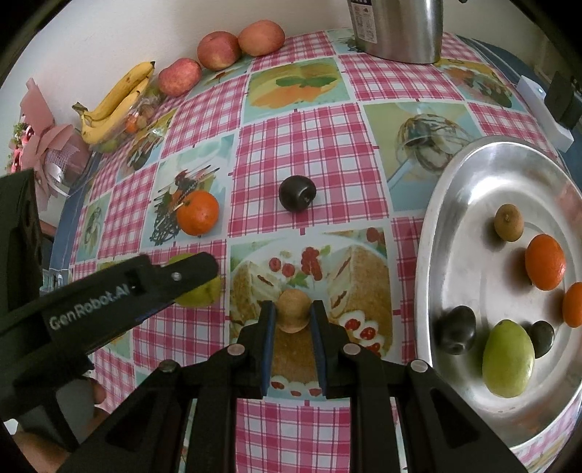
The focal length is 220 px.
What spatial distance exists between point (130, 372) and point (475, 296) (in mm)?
322

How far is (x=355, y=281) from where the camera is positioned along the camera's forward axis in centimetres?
13.7

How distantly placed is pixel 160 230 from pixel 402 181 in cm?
22.8

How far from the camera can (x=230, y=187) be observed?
0.188 metres

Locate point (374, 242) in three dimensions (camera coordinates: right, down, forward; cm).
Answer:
(5.6, -0.5, 14.0)

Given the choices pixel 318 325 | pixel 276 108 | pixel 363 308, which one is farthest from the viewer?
pixel 276 108

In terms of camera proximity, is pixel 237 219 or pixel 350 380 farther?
pixel 237 219

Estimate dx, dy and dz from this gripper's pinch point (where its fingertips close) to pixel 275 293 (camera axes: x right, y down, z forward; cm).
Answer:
(-1.1, -0.7, 2.2)

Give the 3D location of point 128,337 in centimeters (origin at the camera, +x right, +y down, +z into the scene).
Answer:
(-17.8, 9.5, 18.4)

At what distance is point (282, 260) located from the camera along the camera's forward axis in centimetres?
15.6

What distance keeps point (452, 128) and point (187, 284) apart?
0.241 m

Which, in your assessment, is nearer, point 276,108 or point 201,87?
point 276,108

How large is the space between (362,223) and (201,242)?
0.431 feet

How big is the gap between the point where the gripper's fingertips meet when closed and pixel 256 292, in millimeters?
37

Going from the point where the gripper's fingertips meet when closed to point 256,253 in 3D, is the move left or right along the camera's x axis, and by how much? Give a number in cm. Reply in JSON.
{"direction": "left", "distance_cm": 2.6}

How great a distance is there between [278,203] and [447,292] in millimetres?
137

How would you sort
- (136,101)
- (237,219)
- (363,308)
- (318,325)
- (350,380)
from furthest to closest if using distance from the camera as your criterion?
(136,101) > (237,219) > (363,308) > (318,325) > (350,380)

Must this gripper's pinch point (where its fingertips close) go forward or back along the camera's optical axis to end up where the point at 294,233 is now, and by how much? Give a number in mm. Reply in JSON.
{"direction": "forward", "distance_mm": 29}

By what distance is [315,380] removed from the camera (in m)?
0.127

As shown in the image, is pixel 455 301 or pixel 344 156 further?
pixel 344 156

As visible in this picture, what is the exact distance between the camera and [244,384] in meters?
0.064

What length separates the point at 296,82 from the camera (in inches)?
8.05

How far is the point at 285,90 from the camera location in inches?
8.07

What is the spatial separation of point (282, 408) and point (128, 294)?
125 mm

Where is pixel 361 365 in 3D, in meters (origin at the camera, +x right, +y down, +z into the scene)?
(0.025, 0.040, 0.068)

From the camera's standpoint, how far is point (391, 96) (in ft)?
0.540

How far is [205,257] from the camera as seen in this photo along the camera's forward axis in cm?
13.6
